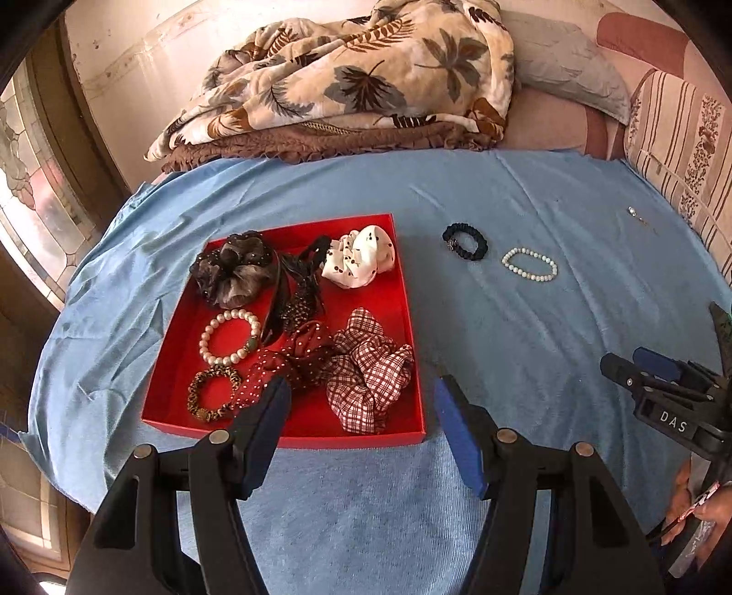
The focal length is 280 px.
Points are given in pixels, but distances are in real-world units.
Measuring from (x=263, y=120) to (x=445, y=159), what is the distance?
36.0cm

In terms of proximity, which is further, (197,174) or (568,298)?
(197,174)

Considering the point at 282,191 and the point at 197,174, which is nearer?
the point at 282,191

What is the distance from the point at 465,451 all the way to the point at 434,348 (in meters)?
0.161

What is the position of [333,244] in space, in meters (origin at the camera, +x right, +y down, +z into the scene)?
(-0.032, -0.065, 0.287)

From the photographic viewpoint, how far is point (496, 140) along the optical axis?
0.468 metres

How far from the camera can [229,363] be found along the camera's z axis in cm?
23.4

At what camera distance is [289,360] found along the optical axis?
18.8cm

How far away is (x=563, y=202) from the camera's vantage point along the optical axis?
1.123 ft

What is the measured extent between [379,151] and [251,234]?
34.9cm

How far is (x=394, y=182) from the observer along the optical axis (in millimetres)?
408

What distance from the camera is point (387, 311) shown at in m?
0.258

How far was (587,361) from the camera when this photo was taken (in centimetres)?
19.8

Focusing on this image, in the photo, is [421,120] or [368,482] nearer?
[368,482]

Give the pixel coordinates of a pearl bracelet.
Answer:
(228, 336)

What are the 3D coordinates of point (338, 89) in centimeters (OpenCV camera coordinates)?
(-4.6, -38.7, 39.2)

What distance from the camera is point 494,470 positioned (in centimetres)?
6.0

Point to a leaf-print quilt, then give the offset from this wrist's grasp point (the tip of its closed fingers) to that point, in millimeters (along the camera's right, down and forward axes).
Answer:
(357, 78), offset (-12, -440, 248)

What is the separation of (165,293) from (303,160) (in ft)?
1.214
